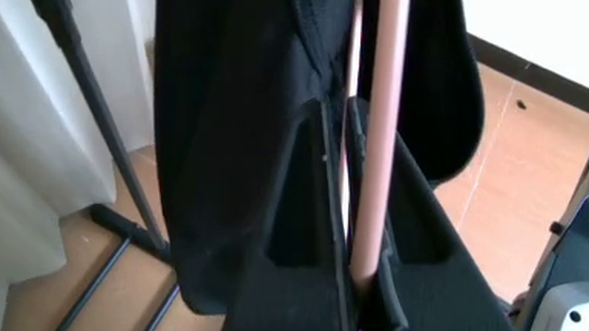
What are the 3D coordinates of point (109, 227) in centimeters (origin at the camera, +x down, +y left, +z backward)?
(14.4, 43.5, -119.3)

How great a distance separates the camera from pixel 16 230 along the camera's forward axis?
0.899m

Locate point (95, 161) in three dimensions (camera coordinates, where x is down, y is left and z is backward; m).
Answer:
(-0.010, 0.409, -1.035)

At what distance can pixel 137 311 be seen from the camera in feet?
3.657

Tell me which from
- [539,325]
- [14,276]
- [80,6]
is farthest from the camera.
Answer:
[14,276]

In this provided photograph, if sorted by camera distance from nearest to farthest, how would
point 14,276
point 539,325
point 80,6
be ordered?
point 539,325
point 80,6
point 14,276

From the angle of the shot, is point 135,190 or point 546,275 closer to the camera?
point 546,275

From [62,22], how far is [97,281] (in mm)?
785

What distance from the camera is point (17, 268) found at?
103.9 centimetres

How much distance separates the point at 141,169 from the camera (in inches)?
49.97

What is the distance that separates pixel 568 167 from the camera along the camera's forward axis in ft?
4.502

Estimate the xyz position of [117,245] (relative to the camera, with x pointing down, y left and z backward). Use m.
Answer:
(0.185, 0.412, -1.179)

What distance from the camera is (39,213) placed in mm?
1034

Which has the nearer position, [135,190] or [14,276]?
[135,190]

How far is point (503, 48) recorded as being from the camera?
4.741 feet

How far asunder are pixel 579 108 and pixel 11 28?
1467 mm

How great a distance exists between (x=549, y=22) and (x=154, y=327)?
1.253 m

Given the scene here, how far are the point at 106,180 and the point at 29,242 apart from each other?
0.698 feet

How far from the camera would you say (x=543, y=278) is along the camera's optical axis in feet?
1.158

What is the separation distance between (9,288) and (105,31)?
626 millimetres

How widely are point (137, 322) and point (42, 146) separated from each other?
1.438 ft

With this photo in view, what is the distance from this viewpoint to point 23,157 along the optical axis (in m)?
0.921
